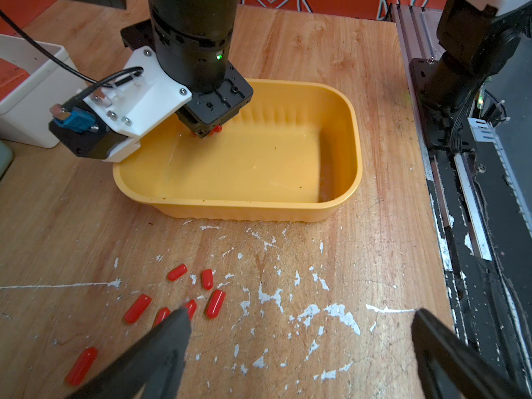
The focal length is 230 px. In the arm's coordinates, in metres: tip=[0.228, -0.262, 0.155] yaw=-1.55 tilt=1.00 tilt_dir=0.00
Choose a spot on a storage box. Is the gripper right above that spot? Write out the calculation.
Storage box: pixel (279, 168)
Where the gripper would land: (292, 326)
Offset right in the picture ~ -0.019 m
Offset up in the picture ~ 0.171 m
Picture right, in the arm's axes = (cos(yaw), sin(yaw)) = (cos(-1.55), sin(-1.55)) = (0.021, -1.000)
Picture up, in the arm's axes = (-sin(yaw), cos(yaw)) = (1.000, 0.021)
Move = offset right * picture right + offset up * picture up = -0.019 * (0.021, -1.000) + 0.171 * (1.000, 0.021) = (0.171, 0.023) m
Goal = tip + move = (0.228, -0.262) + (0.171, 0.023) = (0.399, -0.239) m
Length of the move = sqrt(0.171**2 + 0.023**2) = 0.173 m
Lined up (within 0.02 m)? 0.173 >= 0.02, so no
